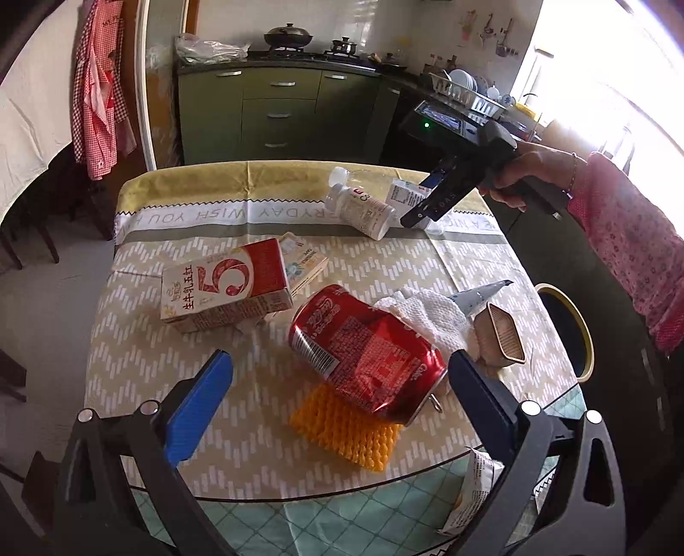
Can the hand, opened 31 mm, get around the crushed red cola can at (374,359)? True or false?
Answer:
False.
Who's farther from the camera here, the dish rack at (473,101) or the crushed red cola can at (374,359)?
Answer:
The dish rack.
